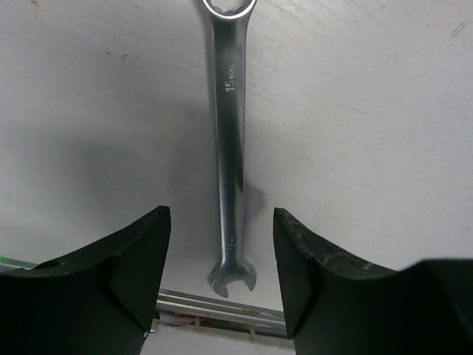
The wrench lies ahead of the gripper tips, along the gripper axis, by 4 centimeters.
